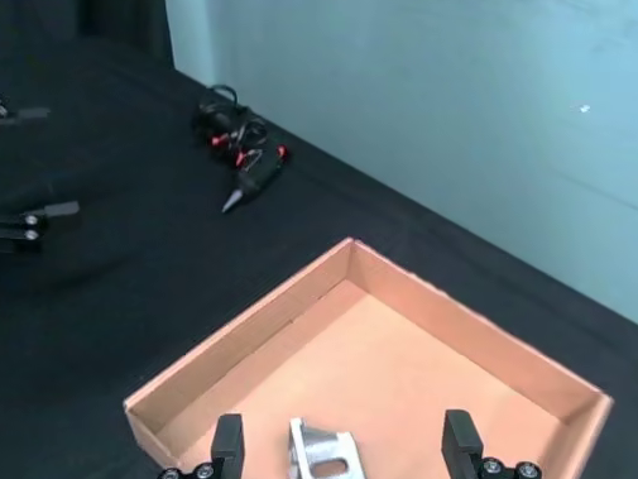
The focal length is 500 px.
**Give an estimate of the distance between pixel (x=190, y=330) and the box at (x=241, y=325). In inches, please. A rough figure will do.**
2 in

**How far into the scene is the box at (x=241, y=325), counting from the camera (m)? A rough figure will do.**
0.31 m

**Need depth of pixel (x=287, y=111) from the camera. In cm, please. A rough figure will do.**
97 cm

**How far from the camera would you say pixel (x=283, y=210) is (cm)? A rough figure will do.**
46 cm

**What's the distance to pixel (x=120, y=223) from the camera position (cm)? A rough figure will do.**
42 cm

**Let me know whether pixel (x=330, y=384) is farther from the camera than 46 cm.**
No

